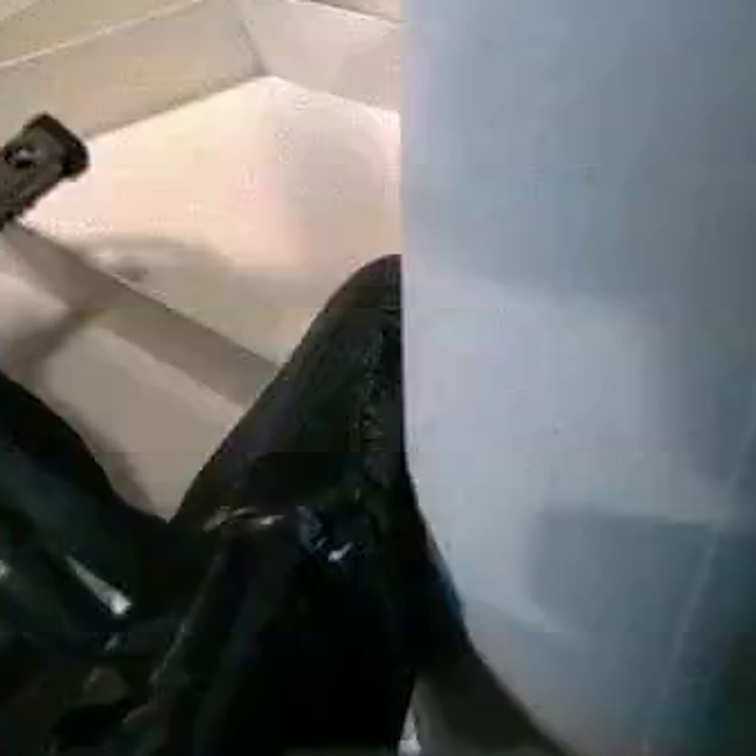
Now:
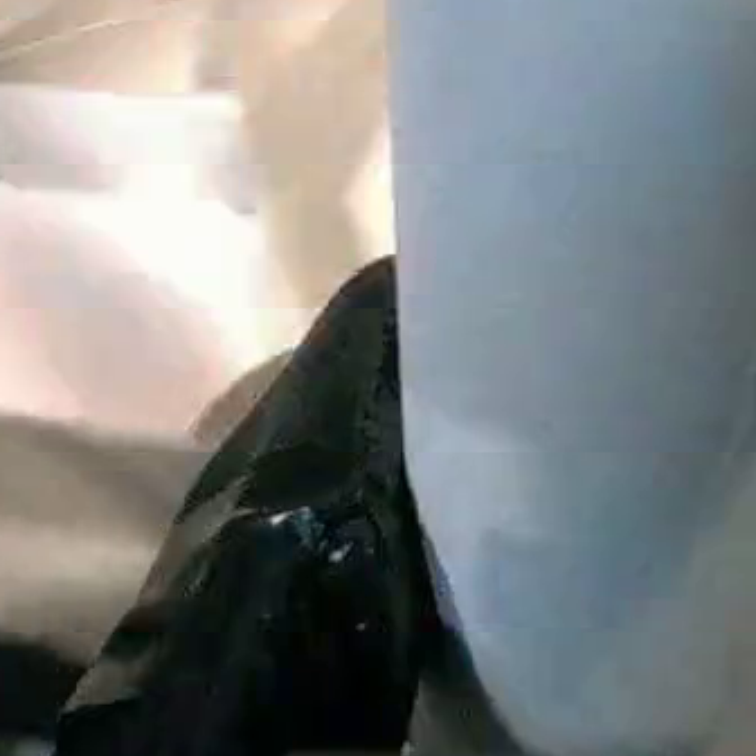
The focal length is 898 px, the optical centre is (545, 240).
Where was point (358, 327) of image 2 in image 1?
on the gripper
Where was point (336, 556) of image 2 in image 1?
on the gripper
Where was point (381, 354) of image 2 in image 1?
on the gripper
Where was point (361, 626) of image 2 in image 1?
on the gripper
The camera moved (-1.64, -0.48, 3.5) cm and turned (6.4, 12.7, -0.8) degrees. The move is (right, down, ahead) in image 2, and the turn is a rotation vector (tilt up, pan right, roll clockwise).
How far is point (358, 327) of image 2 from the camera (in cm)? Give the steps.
In image 1: it moves with the camera, so can't triangulate
Depth by eye ≈ 8.3 cm
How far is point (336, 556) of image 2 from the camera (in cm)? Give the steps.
In image 1: it moves with the camera, so can't triangulate
Depth by eye ≈ 6.6 cm
